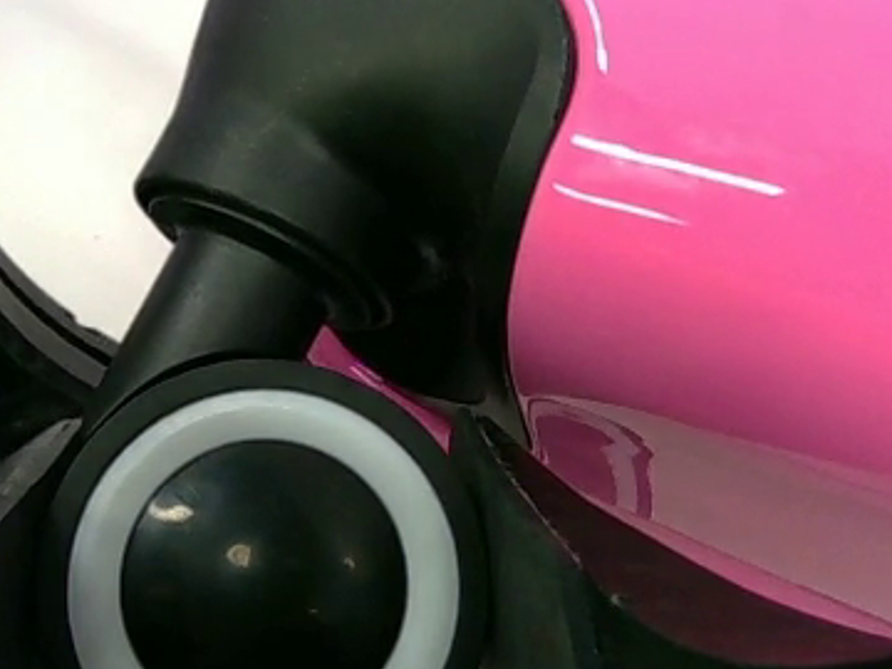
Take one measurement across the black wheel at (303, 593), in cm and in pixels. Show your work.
Actual size ≈ 5.1 cm
Endpoints: (43, 593), (486, 593)
Size in the image = 486 − 43 = 443 px
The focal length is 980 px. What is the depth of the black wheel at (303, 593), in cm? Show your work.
Distance from the camera = focal length × actual size ÷ size in the image = 980 × 5.1 ÷ 443 = 11.3 cm
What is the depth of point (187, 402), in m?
0.12
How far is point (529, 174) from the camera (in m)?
0.12
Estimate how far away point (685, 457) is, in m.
0.13
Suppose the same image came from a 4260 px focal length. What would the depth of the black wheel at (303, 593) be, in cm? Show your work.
Distance from the camera = focal length × actual size ÷ size in the image = 4260 × 5.1 ÷ 443 = 49.0 cm
